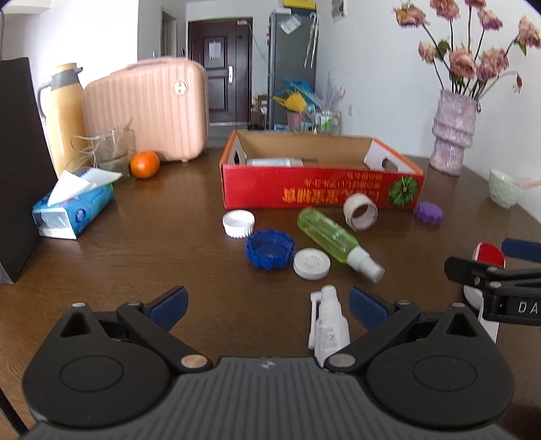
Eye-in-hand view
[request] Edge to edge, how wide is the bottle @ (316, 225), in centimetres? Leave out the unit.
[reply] 3.2
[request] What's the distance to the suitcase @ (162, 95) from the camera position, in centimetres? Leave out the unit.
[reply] 45.2
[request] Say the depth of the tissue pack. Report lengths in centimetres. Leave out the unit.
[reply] 28.2
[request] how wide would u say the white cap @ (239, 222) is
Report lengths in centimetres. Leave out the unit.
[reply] 4.0
